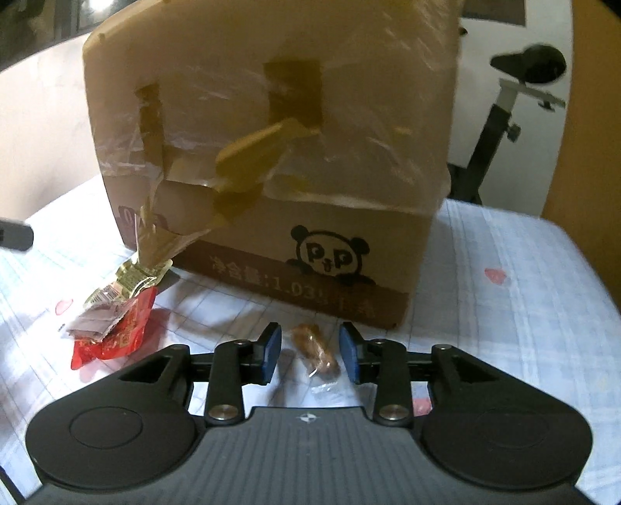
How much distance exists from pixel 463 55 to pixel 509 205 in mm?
614

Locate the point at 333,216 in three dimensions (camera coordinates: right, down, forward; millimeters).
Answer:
(15, -22, 156)

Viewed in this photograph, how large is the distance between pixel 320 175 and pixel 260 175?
0.102ft

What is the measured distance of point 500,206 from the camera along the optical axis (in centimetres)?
94.0

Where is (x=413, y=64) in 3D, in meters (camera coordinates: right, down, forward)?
(0.045, -0.081, 0.096)

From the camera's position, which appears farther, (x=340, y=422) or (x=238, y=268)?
(x=238, y=268)

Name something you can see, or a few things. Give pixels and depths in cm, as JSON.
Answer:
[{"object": "red packet", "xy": [117, 334], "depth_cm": 16.5}, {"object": "taped cardboard box", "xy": [272, 155], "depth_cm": 12.8}]

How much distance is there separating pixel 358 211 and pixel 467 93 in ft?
3.67

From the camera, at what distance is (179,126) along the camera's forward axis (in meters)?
0.16

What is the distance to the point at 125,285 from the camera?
0.22m

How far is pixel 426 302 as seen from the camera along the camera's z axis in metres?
0.21

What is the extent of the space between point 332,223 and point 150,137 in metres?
0.14

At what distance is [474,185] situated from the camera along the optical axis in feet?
2.61

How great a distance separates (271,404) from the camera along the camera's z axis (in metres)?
0.14

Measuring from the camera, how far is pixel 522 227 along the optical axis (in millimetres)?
310

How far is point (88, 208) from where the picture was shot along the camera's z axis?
0.38m

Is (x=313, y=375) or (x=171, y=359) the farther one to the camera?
(x=313, y=375)

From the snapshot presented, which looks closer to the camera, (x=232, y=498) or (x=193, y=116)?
(x=232, y=498)
